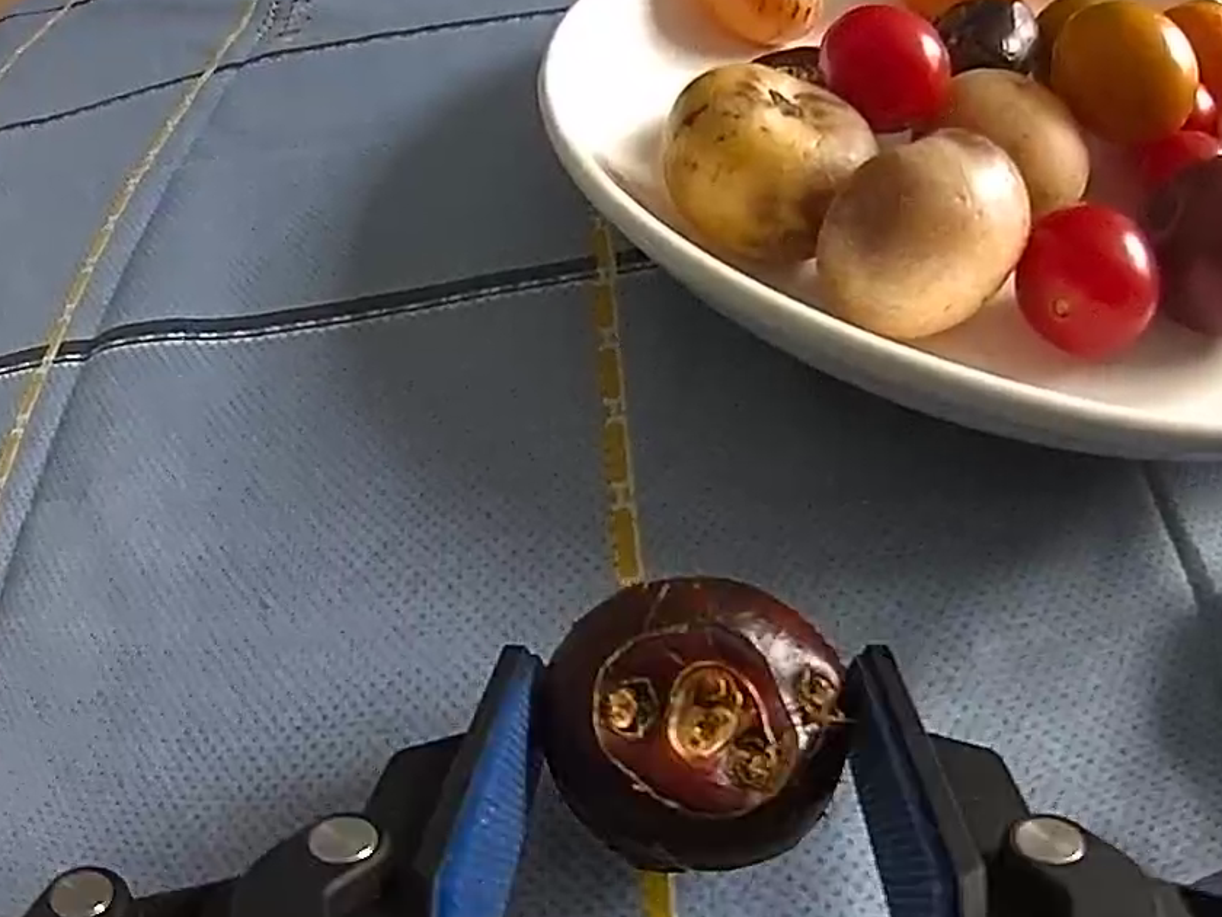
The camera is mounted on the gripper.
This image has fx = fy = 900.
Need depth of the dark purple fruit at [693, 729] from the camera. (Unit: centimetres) Looks like 10.5 cm.
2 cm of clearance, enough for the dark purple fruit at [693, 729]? nope
